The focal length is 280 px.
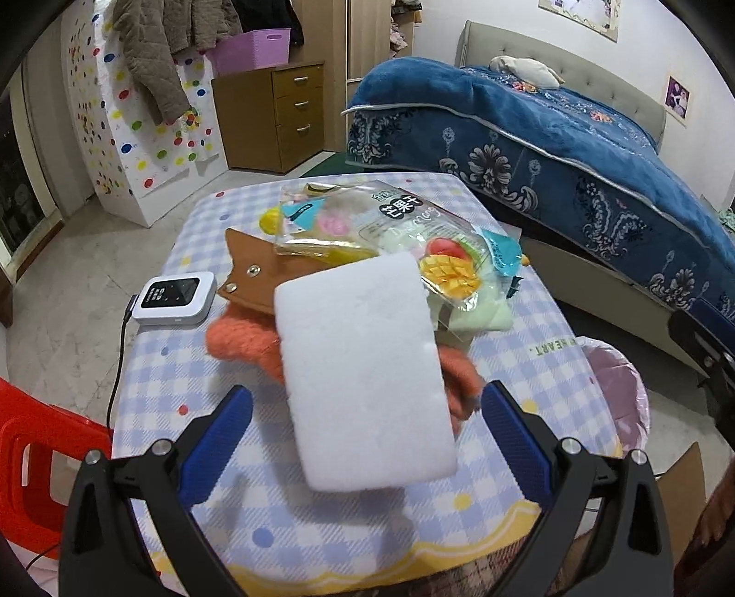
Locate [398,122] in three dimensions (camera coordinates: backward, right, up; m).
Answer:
(-0.510, 0.064, 0.367)

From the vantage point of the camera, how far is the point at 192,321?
0.225 metres

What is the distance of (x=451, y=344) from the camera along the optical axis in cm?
15.9

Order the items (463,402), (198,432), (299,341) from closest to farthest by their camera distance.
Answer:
(198,432) → (299,341) → (463,402)

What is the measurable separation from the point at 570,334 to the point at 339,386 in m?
0.261

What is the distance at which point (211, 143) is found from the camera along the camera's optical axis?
48.38 inches

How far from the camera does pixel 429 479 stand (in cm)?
10.1

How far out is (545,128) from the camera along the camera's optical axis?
0.381 m

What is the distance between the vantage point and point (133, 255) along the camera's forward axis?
37.93 inches

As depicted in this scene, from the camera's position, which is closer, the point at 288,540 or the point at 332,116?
the point at 288,540

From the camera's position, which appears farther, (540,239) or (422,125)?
(540,239)

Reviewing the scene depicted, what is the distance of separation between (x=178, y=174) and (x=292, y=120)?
64.7 centimetres

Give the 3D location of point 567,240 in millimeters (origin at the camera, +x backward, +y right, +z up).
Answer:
(-536, 468, 140)

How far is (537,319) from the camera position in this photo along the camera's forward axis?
0.810 ft

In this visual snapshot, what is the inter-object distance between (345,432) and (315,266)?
0.333 feet

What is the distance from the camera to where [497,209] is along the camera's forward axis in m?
0.572

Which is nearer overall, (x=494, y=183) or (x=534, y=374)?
(x=534, y=374)

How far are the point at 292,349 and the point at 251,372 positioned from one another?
107 millimetres

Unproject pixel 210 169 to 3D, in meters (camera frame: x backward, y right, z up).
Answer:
(-1.306, -0.879, 0.736)

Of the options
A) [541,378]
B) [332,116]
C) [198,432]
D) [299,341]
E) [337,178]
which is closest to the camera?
[198,432]

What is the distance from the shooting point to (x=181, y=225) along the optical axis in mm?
1091

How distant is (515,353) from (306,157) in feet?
5.083

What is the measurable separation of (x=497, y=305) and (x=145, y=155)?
1493 mm
